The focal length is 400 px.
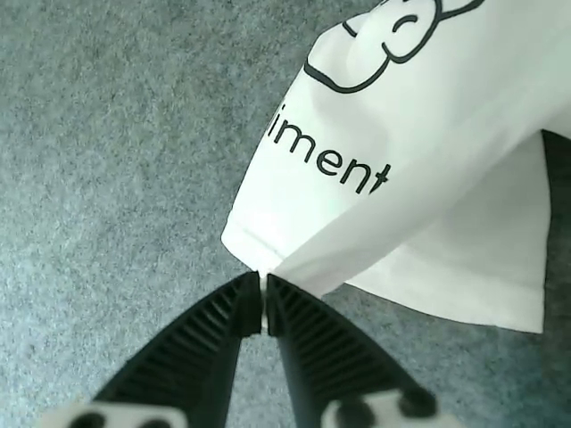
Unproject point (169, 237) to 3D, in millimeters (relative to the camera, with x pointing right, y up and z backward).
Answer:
(-73, -14, -255)

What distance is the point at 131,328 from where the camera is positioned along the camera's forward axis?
269 mm

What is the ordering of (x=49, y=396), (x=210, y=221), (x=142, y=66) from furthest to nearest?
(x=49, y=396) → (x=142, y=66) → (x=210, y=221)

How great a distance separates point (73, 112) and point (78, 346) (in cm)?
17.0

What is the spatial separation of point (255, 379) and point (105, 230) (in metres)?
0.145

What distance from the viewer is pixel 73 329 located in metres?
0.295

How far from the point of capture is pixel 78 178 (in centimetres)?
29.2

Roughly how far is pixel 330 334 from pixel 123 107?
0.233 meters

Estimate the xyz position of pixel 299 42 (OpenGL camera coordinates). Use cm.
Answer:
(0.8, 9.2, -21.5)

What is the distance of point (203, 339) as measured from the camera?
0.323ft

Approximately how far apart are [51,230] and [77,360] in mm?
98

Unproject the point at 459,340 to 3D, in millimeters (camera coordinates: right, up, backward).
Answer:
(78, -56, -181)

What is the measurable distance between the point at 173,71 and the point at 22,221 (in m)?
0.182

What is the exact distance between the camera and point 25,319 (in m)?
0.319

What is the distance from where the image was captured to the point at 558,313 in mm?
164

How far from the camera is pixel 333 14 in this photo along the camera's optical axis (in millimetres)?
207

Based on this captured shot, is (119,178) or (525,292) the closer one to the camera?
(525,292)

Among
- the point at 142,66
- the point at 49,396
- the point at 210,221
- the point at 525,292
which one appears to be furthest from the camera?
the point at 49,396

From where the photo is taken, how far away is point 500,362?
0.173 meters

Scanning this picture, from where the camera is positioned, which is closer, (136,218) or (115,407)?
(115,407)

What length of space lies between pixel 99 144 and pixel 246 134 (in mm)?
120

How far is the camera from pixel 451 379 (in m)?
0.181

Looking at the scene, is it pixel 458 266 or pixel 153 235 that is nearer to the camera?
pixel 458 266
